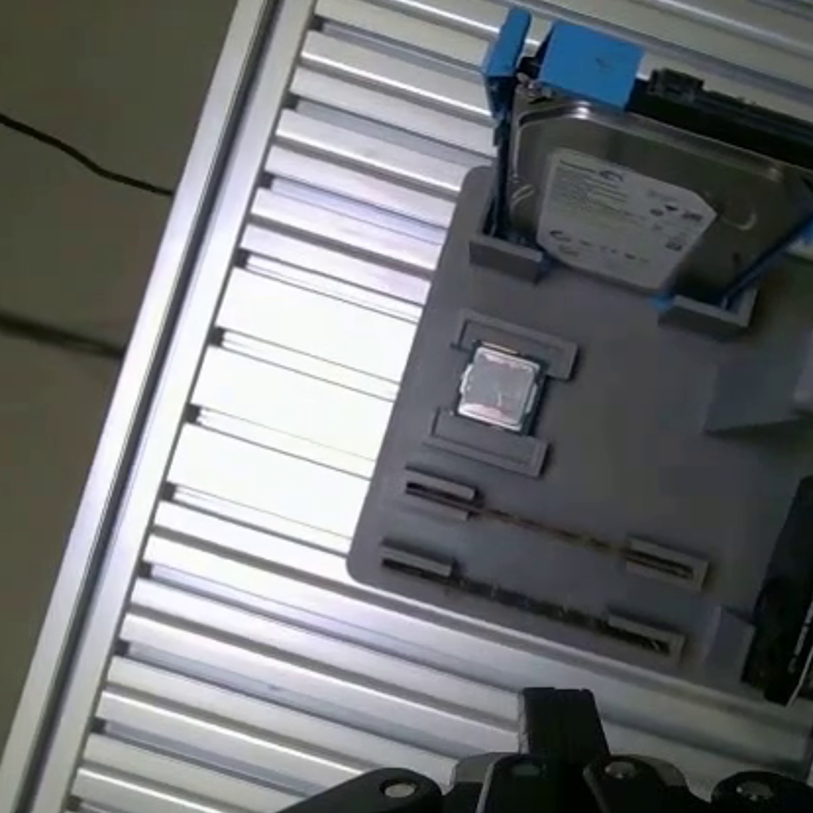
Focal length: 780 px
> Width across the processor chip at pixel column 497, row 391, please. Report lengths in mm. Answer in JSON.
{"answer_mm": 36}
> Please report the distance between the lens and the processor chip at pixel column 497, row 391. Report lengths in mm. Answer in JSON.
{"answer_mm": 356}
